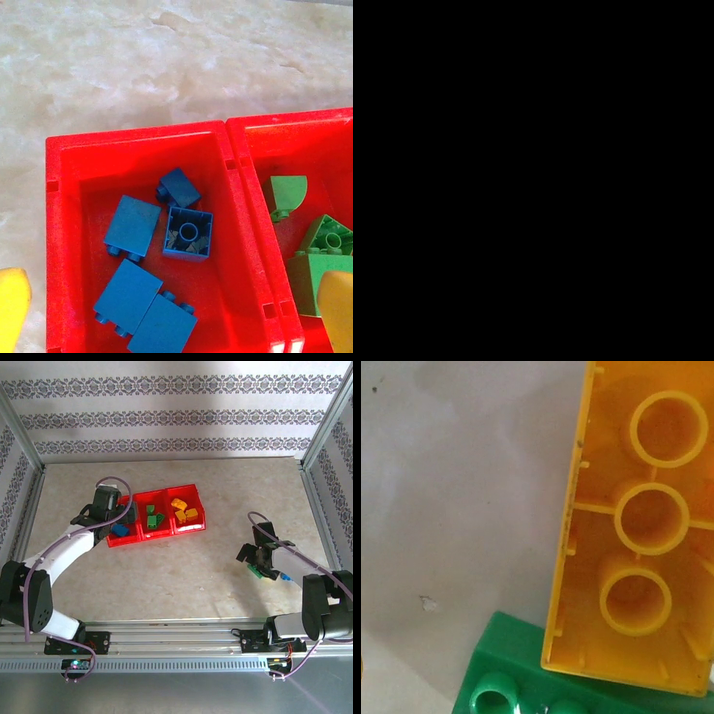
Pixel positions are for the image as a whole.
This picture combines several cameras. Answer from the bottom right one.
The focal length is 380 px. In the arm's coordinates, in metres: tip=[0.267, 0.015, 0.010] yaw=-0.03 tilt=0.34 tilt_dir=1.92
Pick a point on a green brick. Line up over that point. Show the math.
Green brick: pixel (556, 699)
Spot straight below the gripper: (548, 653)
Gap right in the image ≈ 0.004 m
Gap up in the image ≈ -0.001 m
Image right, in the arm's axes = (cos(yaw), sin(yaw)) = (cos(-0.03), sin(-0.03)) = (1.000, -0.030)
Image up, in the arm's axes = (-sin(yaw), cos(yaw)) = (0.030, 1.000)
Move = gap right × image right + gap up × image up = 0.004 × (1.000, -0.030) + (-0.001) × (0.030, 1.000) = (0.004, -0.001) m
Goal = tip + move = (0.267, 0.015) + (0.004, -0.001) = (0.271, 0.014) m
Length of the move = √(0.004² + (-0.001)²) = 0.004 m
Lined up already (within 0.02 m)? 0.004 < 0.02, so yes
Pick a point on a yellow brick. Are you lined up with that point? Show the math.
Yellow brick: pixel (662, 516)
Spot straight below the gripper: (548, 653)
Gap right in the image ≈ 0.024 m
Gap up in the image ≈ 0.036 m
Image right, in the arm's axes = (cos(yaw), sin(yaw)) = (cos(-0.03), sin(-0.03)) = (1.000, -0.030)
Image up, in the arm's axes = (-sin(yaw), cos(yaw)) = (0.030, 1.000)
Move = gap right × image right + gap up × image up = 0.024 × (1.000, -0.030) + 0.036 × (0.030, 1.000) = (0.025, 0.035) m
Goal = tip + move = (0.267, 0.015) + (0.025, 0.035) = (0.292, 0.050) m
Length of the move = √(0.025² + 0.035²) = 0.043 m
Lined up (within 0.02 m)? 0.043 ≥ 0.02, so no
